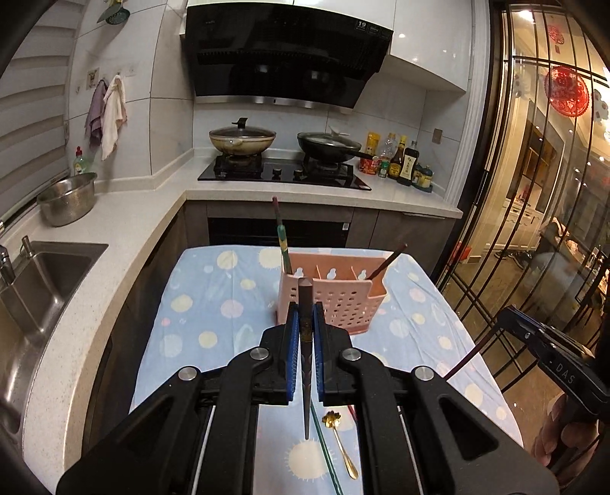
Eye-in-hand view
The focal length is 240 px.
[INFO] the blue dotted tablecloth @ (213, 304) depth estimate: 435 millimetres
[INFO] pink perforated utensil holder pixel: (332, 300)
